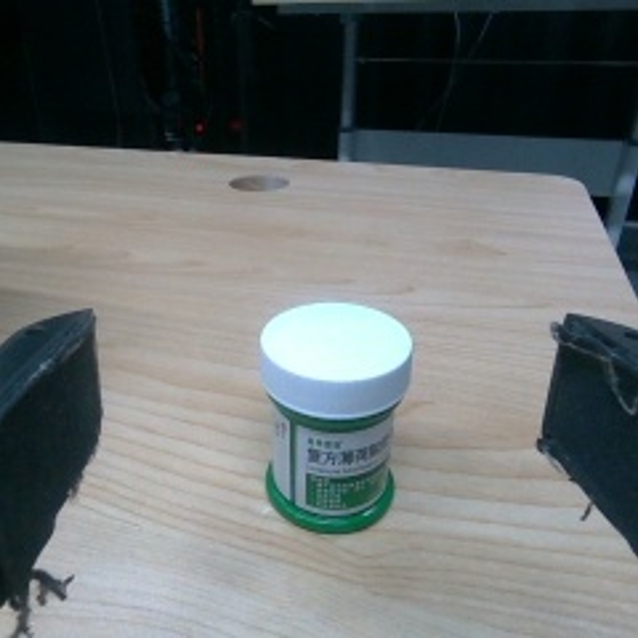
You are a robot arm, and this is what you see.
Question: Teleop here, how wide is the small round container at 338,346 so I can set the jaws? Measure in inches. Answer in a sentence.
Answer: To fit around the small round container at 338,346, the fingers should spread 1.2 in.

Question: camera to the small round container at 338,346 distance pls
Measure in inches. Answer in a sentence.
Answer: The camera is separated from the small round container at 338,346 by 6.0 in.

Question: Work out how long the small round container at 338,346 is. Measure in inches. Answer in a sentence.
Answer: The actual length of the small round container at 338,346 is close to 2.6 in.

